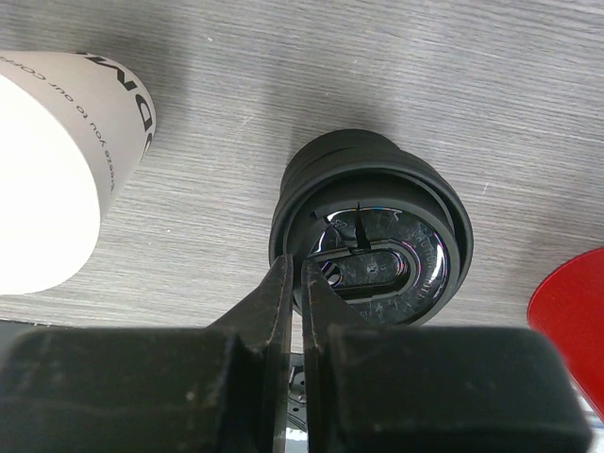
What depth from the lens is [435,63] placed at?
0.208 m

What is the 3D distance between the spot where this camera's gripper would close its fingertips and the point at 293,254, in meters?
0.007

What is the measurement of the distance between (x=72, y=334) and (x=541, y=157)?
0.275 meters

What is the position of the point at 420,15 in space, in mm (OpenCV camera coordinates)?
(62, -112, 195)

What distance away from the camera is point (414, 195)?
14.4 cm

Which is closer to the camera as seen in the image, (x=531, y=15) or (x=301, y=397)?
(x=531, y=15)

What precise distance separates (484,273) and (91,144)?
27.4cm

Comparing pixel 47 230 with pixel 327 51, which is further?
pixel 327 51

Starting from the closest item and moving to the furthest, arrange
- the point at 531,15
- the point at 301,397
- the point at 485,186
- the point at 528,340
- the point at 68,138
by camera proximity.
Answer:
the point at 528,340 < the point at 68,138 < the point at 531,15 < the point at 485,186 < the point at 301,397

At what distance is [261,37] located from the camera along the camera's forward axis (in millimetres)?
198

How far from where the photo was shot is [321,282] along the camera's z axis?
11.4 centimetres

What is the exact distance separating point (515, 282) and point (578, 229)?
58 mm

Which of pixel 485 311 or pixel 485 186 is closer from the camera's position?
pixel 485 186

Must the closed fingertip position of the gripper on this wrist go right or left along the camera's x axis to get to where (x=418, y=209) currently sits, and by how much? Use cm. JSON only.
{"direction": "right", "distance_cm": 4.7}

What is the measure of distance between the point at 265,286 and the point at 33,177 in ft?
0.274

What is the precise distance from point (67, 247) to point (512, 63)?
24.1 centimetres

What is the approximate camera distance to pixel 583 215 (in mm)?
262

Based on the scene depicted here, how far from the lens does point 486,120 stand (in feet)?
0.738

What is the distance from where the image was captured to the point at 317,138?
0.227 meters

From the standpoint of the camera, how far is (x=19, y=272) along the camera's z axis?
5.42 inches

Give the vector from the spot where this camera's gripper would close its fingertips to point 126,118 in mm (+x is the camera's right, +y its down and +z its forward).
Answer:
(-76, -66, 15)

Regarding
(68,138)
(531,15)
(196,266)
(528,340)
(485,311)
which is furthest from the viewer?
(485,311)

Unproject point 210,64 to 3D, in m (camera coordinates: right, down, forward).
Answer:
(-0.051, -0.090, 0.204)

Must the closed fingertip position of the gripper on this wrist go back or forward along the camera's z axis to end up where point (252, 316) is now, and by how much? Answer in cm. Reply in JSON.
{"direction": "back", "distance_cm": 6.3}

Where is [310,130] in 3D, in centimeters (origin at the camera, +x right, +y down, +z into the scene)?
(0.4, -5.8, 22.5)

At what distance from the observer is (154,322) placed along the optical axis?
29.9 centimetres
